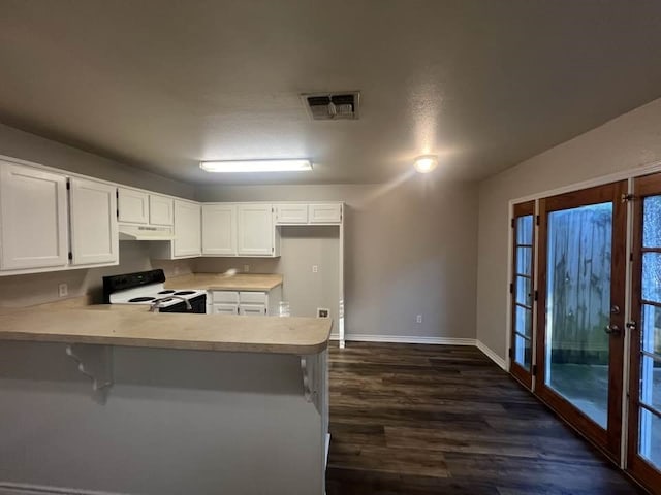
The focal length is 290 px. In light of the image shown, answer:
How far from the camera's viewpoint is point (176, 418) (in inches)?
67.3

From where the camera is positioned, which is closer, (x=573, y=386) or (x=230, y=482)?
(x=230, y=482)

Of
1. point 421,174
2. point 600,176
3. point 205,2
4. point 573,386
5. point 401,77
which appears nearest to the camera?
point 205,2

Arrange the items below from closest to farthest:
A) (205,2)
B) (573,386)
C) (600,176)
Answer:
1. (205,2)
2. (600,176)
3. (573,386)

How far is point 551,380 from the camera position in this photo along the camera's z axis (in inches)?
114

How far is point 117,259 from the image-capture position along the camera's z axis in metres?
2.83

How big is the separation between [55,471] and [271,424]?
4.67ft

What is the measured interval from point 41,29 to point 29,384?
198cm

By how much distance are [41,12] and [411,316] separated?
15.4ft

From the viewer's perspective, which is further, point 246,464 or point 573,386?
point 573,386

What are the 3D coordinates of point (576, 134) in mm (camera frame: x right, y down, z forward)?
(2078, -954, 2420)

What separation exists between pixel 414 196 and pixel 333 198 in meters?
1.29

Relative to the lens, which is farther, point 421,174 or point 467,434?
point 421,174

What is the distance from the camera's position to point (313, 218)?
14.4 ft

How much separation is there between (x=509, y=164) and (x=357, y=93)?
260 cm

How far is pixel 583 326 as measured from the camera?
2547 millimetres

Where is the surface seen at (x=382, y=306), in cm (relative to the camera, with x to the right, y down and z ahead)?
(84, 96, 462)

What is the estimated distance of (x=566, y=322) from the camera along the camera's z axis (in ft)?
9.00

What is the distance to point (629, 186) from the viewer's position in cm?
201

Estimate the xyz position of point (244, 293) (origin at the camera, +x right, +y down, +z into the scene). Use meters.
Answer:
(-1.22, 0.65, 4.06)

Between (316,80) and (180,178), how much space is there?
3408mm

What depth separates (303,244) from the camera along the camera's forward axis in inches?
186

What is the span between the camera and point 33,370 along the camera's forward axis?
70.4 inches
